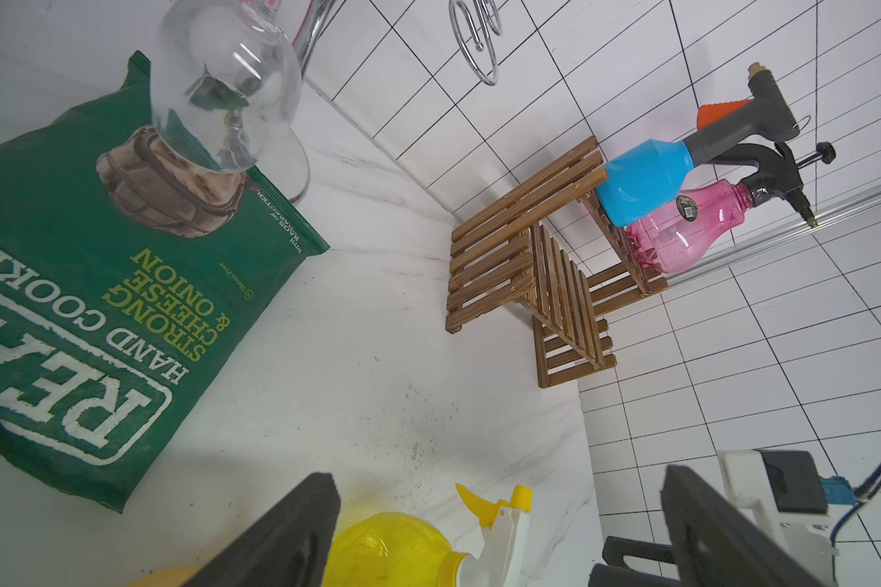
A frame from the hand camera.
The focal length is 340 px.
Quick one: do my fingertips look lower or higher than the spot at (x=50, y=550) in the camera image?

higher

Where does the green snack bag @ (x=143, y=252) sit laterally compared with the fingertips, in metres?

left by 0.226

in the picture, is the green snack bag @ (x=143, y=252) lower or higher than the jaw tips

higher

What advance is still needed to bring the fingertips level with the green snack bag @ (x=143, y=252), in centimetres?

14.7

